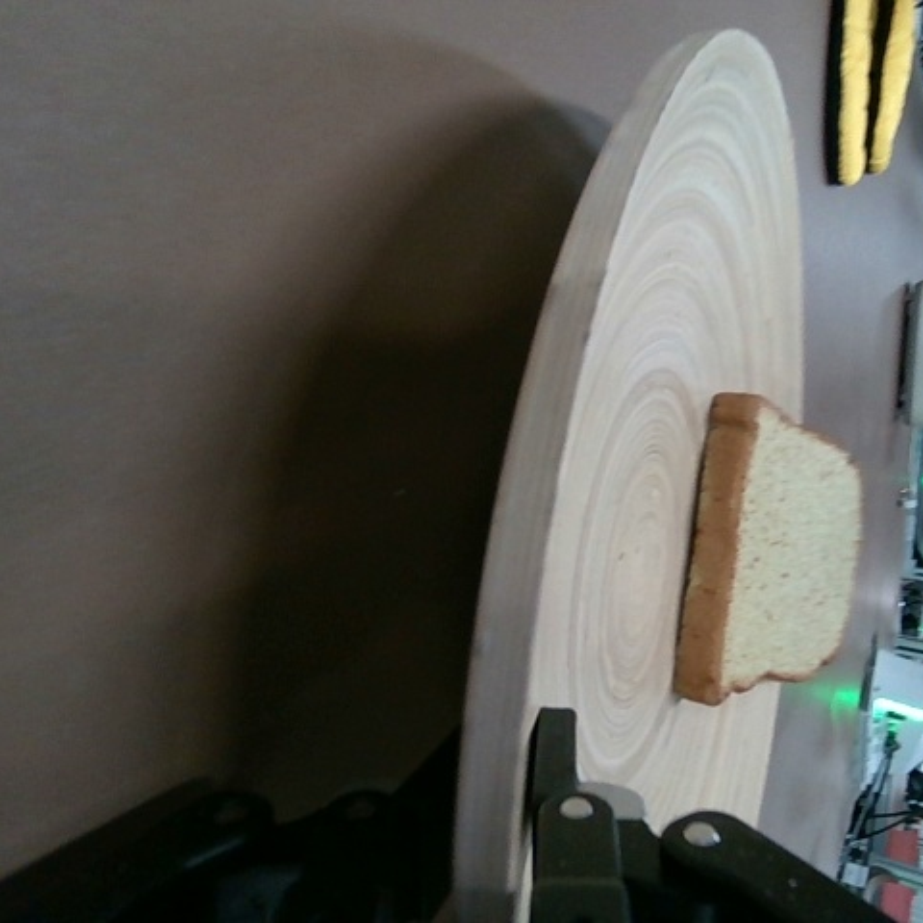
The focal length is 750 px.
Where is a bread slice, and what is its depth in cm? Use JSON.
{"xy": [779, 498], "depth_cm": 27.7}
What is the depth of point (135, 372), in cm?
10.7
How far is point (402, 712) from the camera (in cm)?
17.0
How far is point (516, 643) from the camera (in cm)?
10.6
